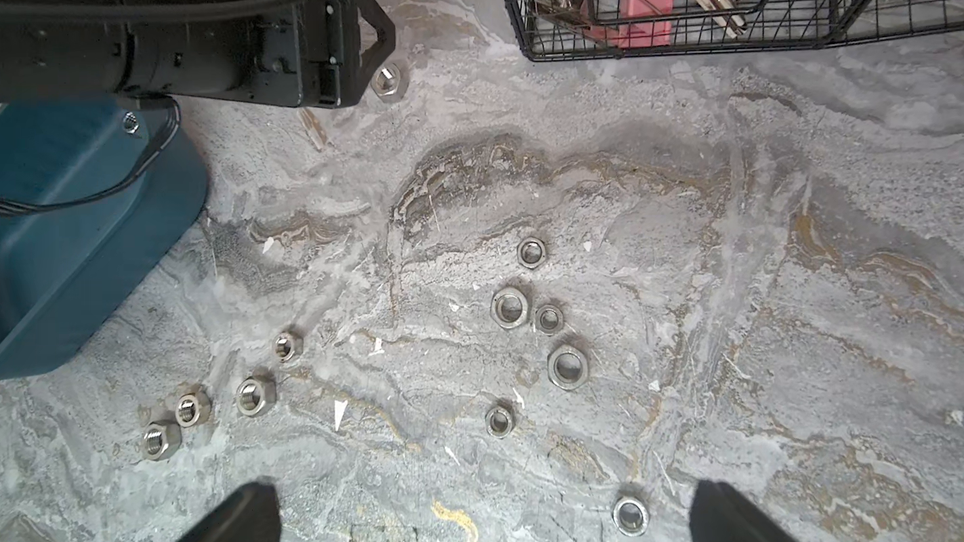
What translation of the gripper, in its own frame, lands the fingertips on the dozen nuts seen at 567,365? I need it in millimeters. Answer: right: 47, down: 99, forward: 160
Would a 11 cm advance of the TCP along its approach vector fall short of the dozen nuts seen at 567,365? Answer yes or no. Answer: Yes
